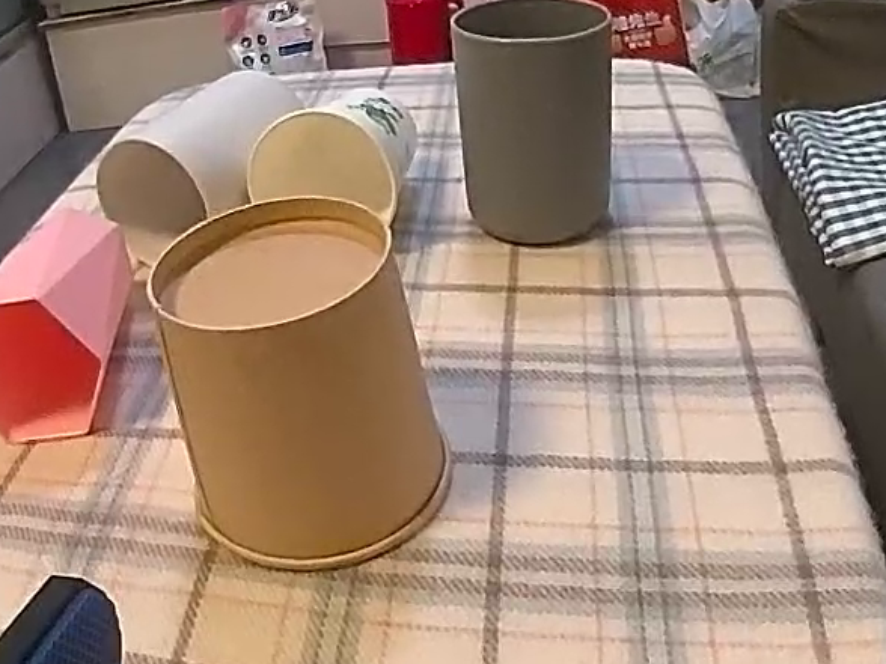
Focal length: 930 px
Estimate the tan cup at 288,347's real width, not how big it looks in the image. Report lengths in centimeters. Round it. 7 centimeters
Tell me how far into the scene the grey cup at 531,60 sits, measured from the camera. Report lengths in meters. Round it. 0.38 meters
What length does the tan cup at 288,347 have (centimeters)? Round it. 12 centimeters
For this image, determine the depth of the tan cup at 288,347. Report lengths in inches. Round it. 9 inches
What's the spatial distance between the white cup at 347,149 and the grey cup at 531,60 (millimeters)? 95 millimeters
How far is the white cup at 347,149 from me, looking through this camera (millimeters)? 411 millimeters
